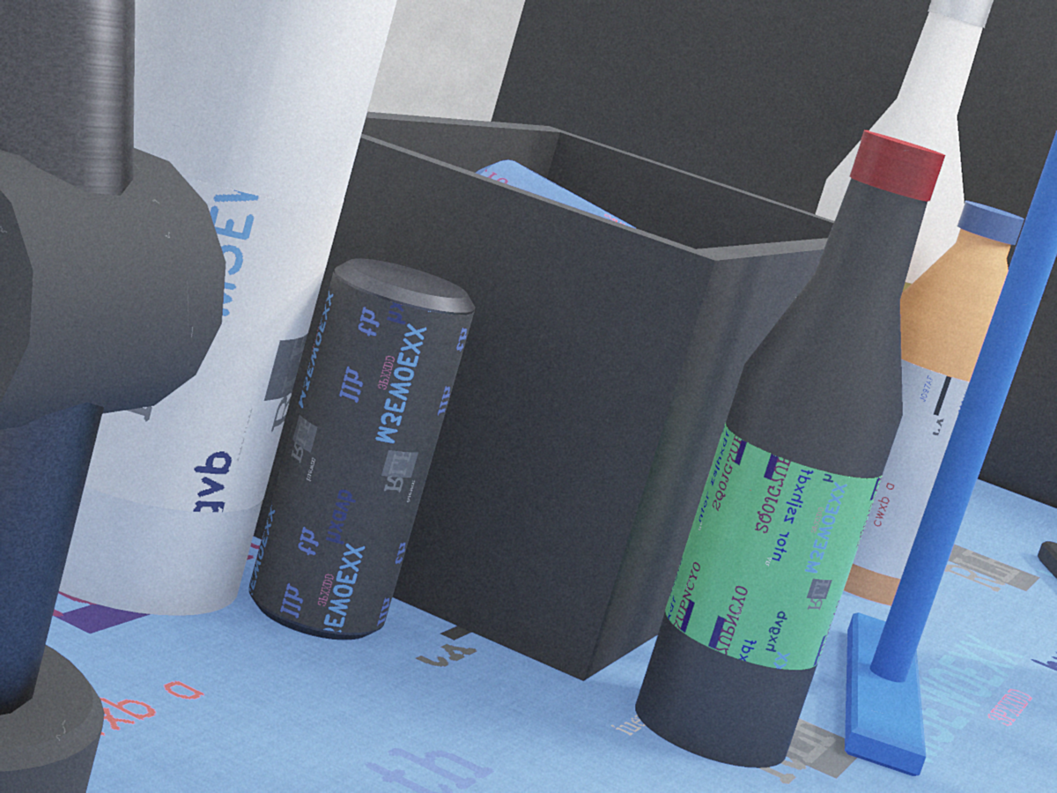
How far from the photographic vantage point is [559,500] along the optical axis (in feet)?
2.447

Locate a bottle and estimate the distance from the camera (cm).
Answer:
[793, 482], 68.7 cm

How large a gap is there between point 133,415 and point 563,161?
1.381ft

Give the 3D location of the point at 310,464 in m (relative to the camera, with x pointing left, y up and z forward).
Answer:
(0.079, -0.025, 0.702)

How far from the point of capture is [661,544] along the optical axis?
78.2 centimetres

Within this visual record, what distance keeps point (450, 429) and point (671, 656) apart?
0.125 meters

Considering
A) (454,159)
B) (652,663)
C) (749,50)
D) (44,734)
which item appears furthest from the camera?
(749,50)

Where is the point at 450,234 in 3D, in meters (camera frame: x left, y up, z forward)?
(0.030, 0.062, 0.753)

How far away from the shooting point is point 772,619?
698mm

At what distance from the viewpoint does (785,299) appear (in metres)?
0.824

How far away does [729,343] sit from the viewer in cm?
76.9

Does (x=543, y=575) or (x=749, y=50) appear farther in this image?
(x=749, y=50)

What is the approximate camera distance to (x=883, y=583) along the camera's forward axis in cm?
97.3

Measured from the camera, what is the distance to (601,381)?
0.734m

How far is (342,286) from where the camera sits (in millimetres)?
693

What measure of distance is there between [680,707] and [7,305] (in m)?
0.345

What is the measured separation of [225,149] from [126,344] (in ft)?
0.601

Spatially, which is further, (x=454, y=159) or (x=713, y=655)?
(x=454, y=159)
